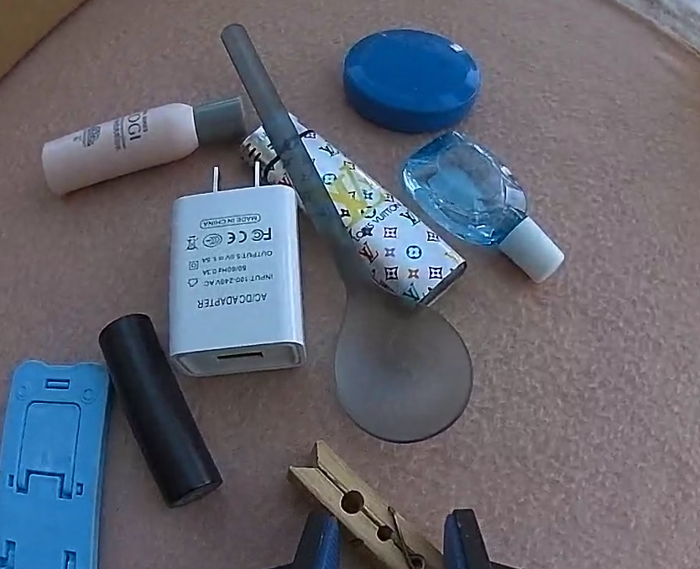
### Please tell me the depth of the patterned tube at <378, 221> as seen from the camera. I need it in cm. Answer in a sentence.
The camera is 15 cm from the patterned tube at <378, 221>.

### From the camera's viewpoint, is the surface at <493, 281> closer in than the wooden clothespin at <375, 530>?
No

### Check whether the distance from the camera to the pink bottle at <122, 144> exceeds 8 cm.
Yes

### Does the small blue bottle at <475, 196> lie beyond 8.3 cm of the camera?
Yes

### Tell me the distance between the camera and the blue lid at <411, 78>. I need it in cm. Tell me briefly.
18 cm from the camera.

### Quick check: how far is the pink bottle at <122, 144> from the white AC adapter at <237, 279>, in cm? Tell me briefly.
Somewhere around 7 cm.

### Using depth, how far is the patterned tube at <378, 221> from the small blue bottle at <475, 196>, in cm? Answer in a sentence.
It's about 3 cm.

### How far do you reckon the black cylinder at <159, 410> is from the grey spoon at <400, 372>, in cm? Tell me briefly.
Straight line: 7 cm.

